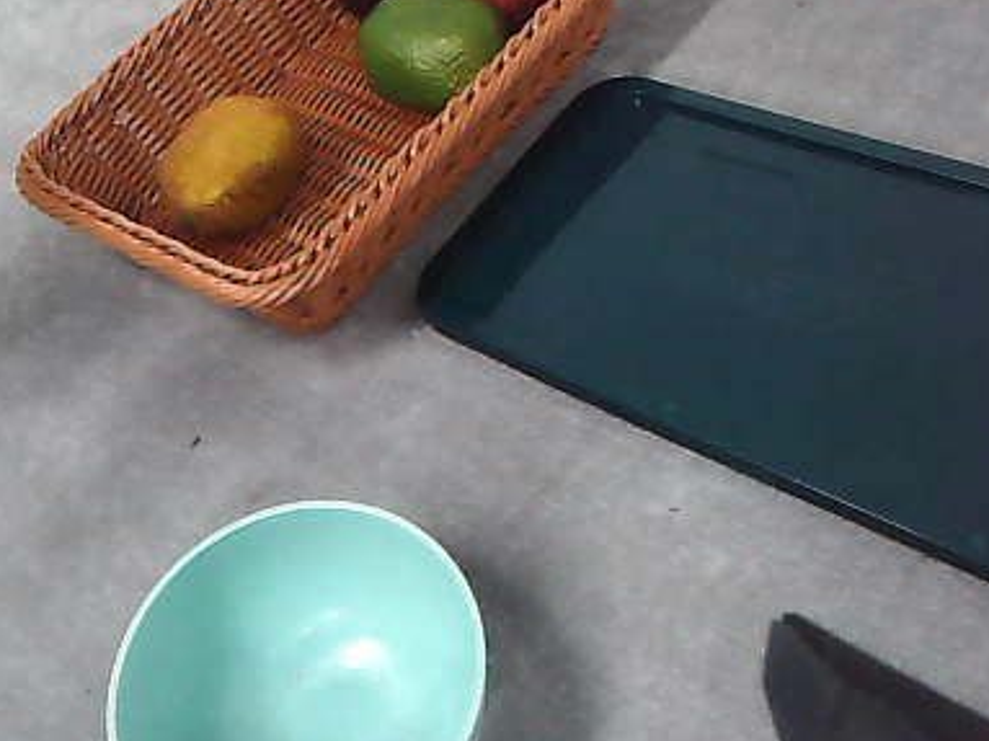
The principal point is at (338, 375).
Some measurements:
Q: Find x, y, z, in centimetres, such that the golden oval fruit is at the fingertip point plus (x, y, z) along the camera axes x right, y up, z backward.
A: (-4.9, 12.5, -39.2)
